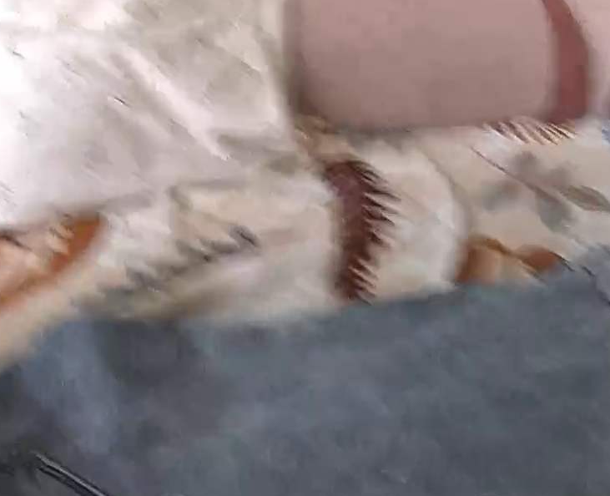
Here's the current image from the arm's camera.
* **depth reading for pixel (338, 234):** 0.37 m
* **sensor-to-pixel (244, 335) distance:** 0.28 m
* **white pillow position in the image:** (68, 74)
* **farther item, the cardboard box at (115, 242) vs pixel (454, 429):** not in the image
